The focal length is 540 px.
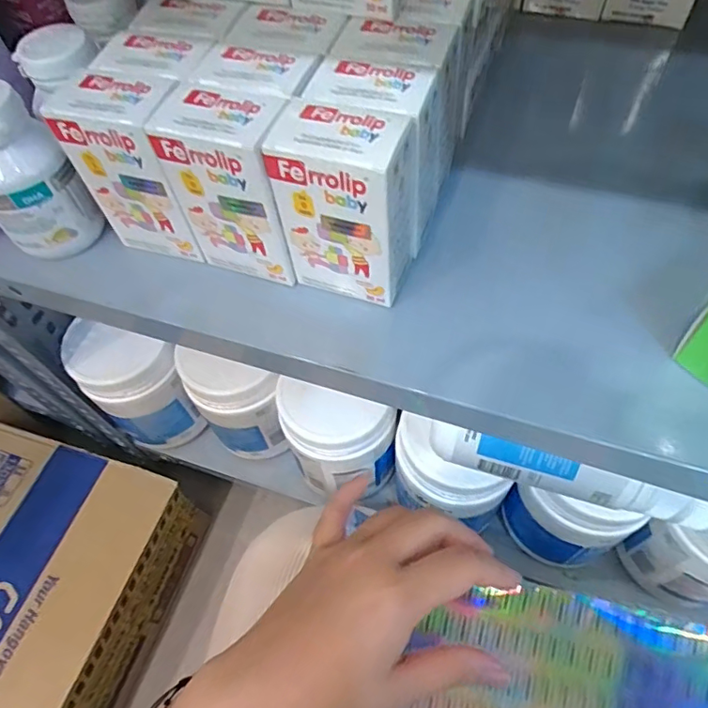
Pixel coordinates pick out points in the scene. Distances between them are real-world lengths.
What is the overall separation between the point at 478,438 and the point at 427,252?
11.7 centimetres

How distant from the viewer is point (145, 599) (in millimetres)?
551

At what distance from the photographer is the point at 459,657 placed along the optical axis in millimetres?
264

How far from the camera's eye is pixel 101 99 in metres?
0.26

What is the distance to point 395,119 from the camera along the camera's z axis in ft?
0.74

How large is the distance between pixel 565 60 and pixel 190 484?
595mm

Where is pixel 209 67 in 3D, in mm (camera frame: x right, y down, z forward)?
(-71, -140, 262)

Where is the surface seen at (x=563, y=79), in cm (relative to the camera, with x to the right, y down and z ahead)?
(15.7, -20.6, 40.1)

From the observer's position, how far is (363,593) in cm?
24.7

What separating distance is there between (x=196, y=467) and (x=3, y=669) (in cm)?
24.0

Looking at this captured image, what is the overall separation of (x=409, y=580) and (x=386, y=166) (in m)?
0.19

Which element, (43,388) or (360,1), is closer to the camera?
(360,1)

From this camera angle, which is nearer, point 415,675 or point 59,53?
point 415,675

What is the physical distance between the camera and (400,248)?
0.890 feet

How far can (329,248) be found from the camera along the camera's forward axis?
26.6 cm

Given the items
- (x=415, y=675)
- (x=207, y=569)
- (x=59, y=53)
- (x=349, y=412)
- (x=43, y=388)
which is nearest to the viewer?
(x=415, y=675)

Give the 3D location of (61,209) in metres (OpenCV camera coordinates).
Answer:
(-0.166, -0.082, 0.304)

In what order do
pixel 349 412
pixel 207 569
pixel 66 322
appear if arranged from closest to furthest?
pixel 349 412, pixel 66 322, pixel 207 569

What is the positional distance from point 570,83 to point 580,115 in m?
0.04

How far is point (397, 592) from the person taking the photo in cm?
24.7

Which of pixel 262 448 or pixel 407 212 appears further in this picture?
pixel 262 448

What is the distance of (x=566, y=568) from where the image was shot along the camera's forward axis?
0.48 meters

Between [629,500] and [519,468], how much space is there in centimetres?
6.5
